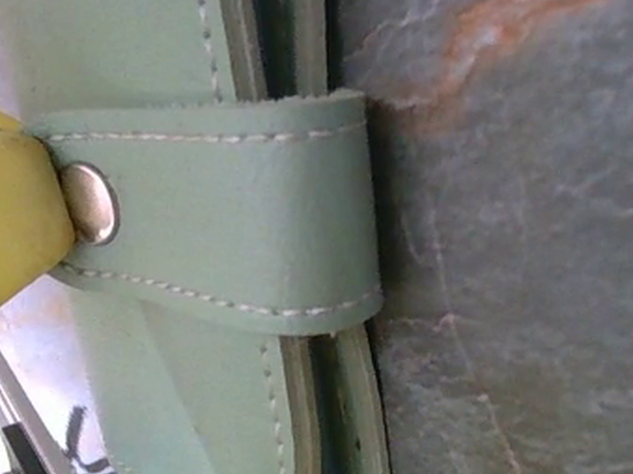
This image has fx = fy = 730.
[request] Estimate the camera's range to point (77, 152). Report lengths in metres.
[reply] Somewhere near 0.082m.
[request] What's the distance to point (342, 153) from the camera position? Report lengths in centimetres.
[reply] Estimated at 6.5cm.
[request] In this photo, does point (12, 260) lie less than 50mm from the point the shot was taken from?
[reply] no
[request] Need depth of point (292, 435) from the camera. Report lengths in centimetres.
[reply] 7.9cm from the camera.
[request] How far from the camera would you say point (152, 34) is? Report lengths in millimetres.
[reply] Roughly 74mm.
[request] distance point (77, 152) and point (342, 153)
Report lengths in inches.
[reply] About 1.3in, straight-line.
